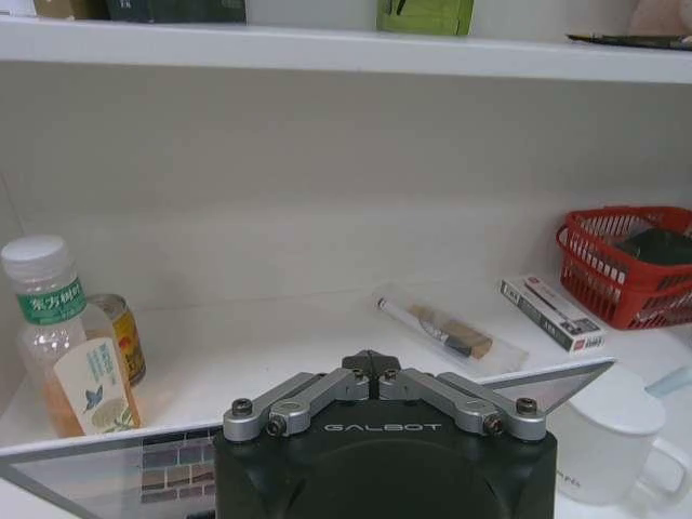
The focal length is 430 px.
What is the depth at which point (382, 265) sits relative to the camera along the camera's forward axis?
63.0cm

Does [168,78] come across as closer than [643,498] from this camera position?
No

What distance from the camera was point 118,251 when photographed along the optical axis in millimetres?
522

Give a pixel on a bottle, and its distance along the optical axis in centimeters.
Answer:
[60, 336], 31.9 centimeters

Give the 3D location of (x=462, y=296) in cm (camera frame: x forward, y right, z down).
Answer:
(64.4, 17.3, 4.6)

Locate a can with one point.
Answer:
[120, 335]

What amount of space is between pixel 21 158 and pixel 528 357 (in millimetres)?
620

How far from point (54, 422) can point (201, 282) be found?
0.822 ft

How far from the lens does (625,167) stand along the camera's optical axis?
25.54 inches

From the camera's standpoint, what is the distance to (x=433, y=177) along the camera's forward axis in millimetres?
576

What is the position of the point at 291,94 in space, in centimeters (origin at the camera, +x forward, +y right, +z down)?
(47.9, -6.3, -19.4)

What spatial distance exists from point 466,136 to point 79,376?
19.74 inches

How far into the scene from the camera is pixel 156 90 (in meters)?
0.45

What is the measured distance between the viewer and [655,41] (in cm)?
42.3

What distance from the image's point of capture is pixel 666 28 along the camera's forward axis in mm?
453

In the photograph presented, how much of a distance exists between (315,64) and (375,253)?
1.275 ft

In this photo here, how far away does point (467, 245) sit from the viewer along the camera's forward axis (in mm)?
650

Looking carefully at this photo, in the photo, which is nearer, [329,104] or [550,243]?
[329,104]

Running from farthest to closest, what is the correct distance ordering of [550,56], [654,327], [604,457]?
1. [654,327]
2. [604,457]
3. [550,56]
